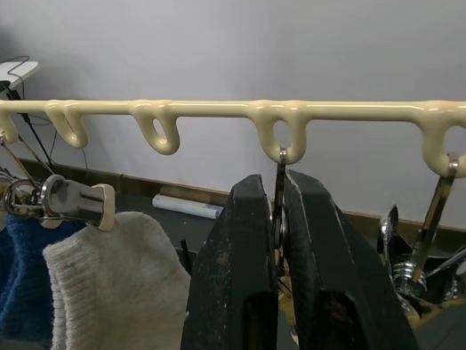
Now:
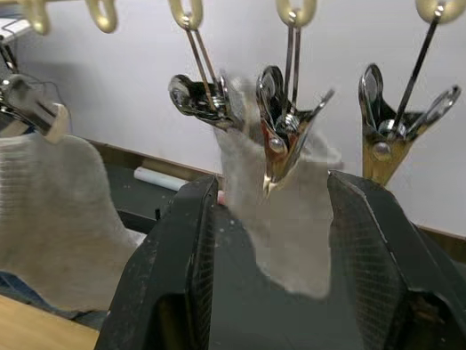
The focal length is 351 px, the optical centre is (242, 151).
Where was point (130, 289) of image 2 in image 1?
on the gripper
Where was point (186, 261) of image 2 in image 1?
on the gripper
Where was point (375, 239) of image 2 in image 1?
on the gripper
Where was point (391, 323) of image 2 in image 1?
on the gripper
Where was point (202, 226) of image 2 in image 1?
on the gripper
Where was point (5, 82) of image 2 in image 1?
moved
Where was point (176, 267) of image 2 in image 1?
on the gripper
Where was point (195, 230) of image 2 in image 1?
on the gripper
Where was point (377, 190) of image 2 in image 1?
on the gripper
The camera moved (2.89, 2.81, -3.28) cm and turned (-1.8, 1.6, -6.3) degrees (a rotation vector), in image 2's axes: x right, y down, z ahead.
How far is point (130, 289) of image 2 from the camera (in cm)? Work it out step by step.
In image 1: it moves with the camera, so can't triangulate
Depth ≈ 6.1 cm
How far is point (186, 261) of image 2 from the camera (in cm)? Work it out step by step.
In image 1: it moves with the camera, so can't triangulate
Depth ≈ 6.5 cm
